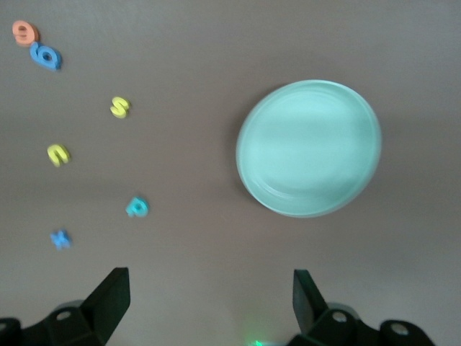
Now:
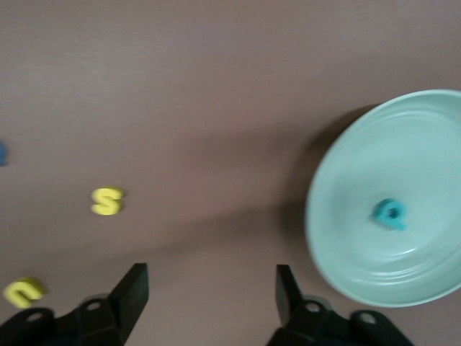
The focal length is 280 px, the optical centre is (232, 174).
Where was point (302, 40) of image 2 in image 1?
[260, 30]
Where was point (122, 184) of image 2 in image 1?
[131, 98]
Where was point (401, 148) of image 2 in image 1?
[311, 115]
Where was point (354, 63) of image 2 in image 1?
[291, 53]
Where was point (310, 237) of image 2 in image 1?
[240, 156]
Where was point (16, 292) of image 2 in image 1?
[54, 152]
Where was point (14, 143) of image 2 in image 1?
[68, 56]
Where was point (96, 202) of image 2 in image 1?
[112, 106]
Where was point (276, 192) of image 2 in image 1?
[226, 125]
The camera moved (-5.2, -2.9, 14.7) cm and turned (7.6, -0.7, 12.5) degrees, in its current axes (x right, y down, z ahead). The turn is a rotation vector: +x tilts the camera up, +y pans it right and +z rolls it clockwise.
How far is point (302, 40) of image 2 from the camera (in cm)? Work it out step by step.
Match in image 1: (260, 30)
Lens distortion: small
Corrected for the turn = (260, 30) rotated by (-7.6, 0.7, -12.5) degrees = (236, 71)
Shift in x = 236 − 302 = -66 px
Pixels from centre = 236 − 232 = 4 px
Depth = (focal length × move right − pixels from centre × move ahead) ÷ shift = (280 × (-5.2) − 4 × 14.7) ÷ (-66) = (-1456 − 58.8) ÷ (-66) = -1514.8 ÷ (-66) = 23.0 cm
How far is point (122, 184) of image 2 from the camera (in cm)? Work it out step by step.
Match in image 1: (131, 98)
Lens distortion: small
Corrected for the turn = (131, 98) rotated by (-7.6, 0.7, -12.5) degrees = (127, 159)
Shift in y = 159 − 184 = -25 px
Pixels from centre = 159 − 174 = -15 px
Depth = (focal length × move down − pixels from centre × move ahead) ÷ shift = (280 × (-2.9) − (-15) × 14.7) ÷ (-25) = (-812 − (-220.5)) ÷ (-25) = -591.5 ÷ (-25) = 23.7 cm
